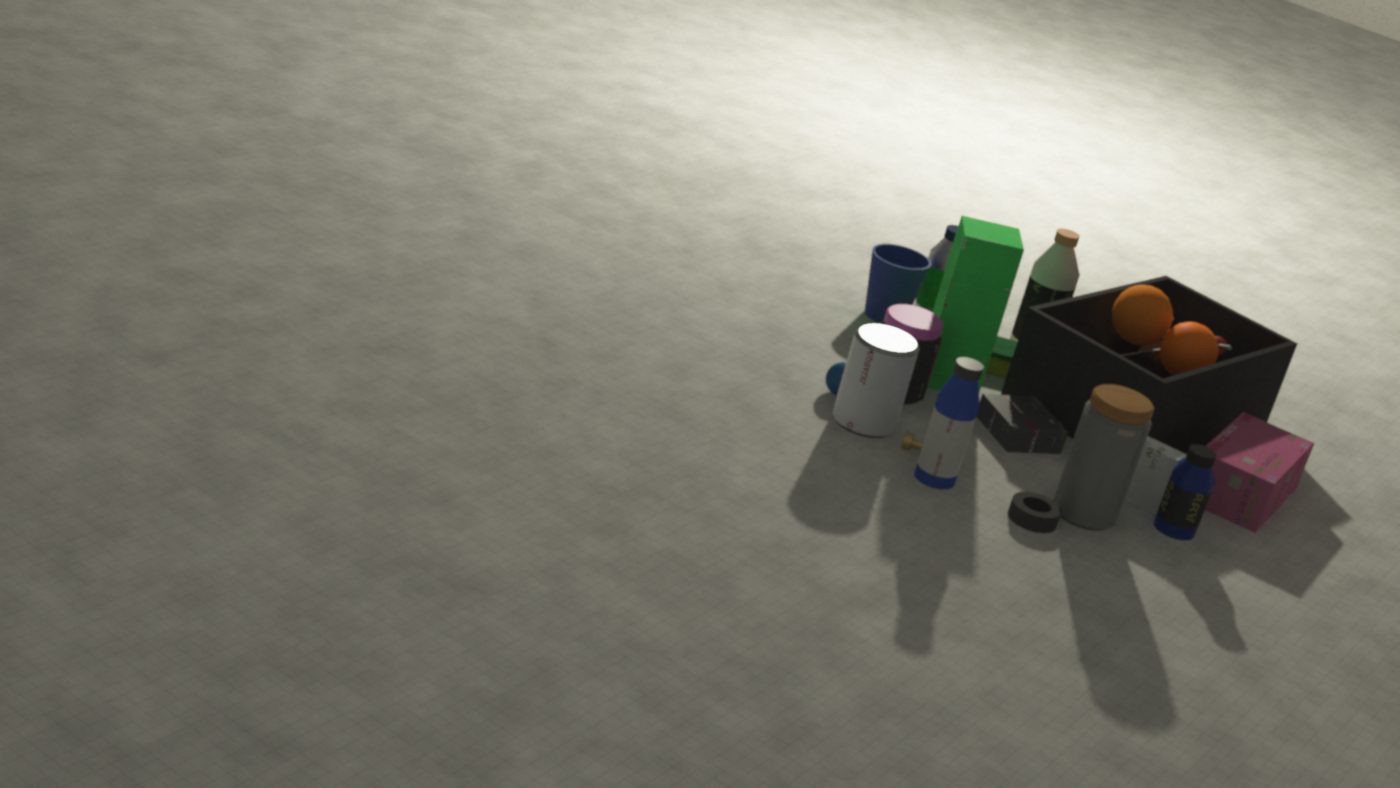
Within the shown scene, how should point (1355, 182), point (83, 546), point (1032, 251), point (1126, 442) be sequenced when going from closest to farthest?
point (83, 546)
point (1126, 442)
point (1032, 251)
point (1355, 182)

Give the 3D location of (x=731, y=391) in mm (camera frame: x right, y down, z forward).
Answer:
(36, -3, 2310)

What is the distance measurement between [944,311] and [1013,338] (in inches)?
9.35

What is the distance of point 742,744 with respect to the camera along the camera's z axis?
5.604 feet

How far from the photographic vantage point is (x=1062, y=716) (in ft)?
6.09

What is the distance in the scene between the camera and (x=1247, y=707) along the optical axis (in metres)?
1.94

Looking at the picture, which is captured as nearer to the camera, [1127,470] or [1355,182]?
[1127,470]

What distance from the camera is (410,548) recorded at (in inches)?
73.47

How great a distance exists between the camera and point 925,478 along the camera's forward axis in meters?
2.21

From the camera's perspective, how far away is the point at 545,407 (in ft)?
7.13

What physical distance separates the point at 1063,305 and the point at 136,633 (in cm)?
123.5

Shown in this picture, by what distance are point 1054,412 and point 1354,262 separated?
3.452 feet

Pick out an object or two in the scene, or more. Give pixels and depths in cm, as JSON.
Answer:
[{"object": "box", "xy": [975, 293], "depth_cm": 238.3}]

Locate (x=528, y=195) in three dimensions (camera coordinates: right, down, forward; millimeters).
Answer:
(-228, -264, 2707)

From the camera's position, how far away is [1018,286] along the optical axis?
2807 millimetres

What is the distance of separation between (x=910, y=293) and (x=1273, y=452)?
49.4 centimetres

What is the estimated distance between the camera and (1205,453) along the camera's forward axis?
2199mm

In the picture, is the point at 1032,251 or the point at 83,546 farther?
the point at 1032,251
